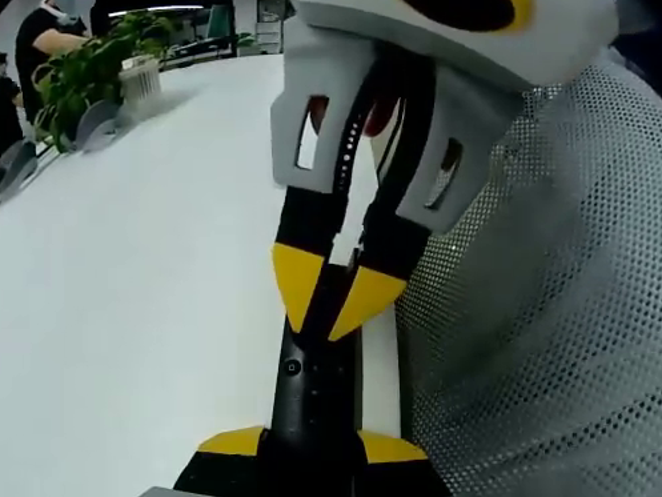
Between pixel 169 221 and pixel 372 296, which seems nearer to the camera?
pixel 372 296

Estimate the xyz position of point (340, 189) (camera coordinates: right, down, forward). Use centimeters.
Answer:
(0.4, -2.1, 10.1)

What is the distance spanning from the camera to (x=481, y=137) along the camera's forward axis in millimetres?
83

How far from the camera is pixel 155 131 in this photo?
1.245ft

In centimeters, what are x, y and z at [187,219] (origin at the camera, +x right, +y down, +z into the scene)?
(-12.0, -2.8, 21.5)

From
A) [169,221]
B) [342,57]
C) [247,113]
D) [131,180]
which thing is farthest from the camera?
[247,113]

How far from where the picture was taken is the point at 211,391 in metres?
0.12

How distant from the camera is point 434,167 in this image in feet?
0.30

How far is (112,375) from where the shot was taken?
117 millimetres

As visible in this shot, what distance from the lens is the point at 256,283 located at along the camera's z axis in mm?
173

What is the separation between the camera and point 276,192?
24.5 cm

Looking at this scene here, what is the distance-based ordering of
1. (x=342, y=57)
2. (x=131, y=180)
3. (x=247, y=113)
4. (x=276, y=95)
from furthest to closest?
(x=276, y=95), (x=247, y=113), (x=131, y=180), (x=342, y=57)

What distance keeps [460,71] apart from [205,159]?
28.9 centimetres

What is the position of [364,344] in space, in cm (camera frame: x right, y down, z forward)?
(1.9, 5.3, 14.9)

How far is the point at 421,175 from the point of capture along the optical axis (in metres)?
0.09

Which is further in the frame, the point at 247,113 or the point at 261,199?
the point at 247,113

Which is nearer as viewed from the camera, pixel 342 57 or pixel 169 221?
pixel 342 57

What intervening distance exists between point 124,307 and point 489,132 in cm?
22.1

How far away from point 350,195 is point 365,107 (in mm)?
159

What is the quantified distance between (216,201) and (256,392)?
169 millimetres

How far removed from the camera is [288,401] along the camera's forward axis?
0.12 metres

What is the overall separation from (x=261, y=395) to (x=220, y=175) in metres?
0.22

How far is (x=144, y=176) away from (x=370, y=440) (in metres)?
0.34
